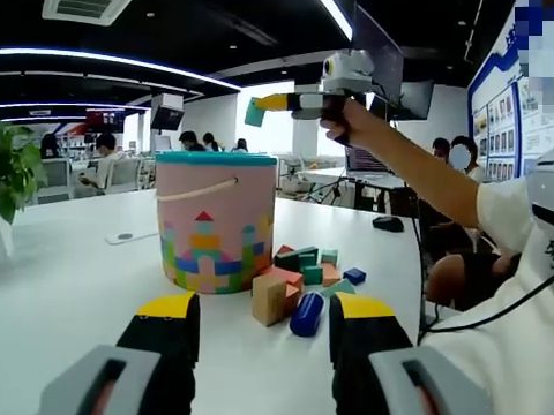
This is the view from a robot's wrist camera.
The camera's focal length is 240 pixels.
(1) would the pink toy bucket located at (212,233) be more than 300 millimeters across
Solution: Nope
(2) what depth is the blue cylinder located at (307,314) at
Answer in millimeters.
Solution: 251 millimeters
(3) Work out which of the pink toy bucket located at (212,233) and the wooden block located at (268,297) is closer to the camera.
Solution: The wooden block
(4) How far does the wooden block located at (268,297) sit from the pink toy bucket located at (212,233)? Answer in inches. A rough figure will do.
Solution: 4 inches
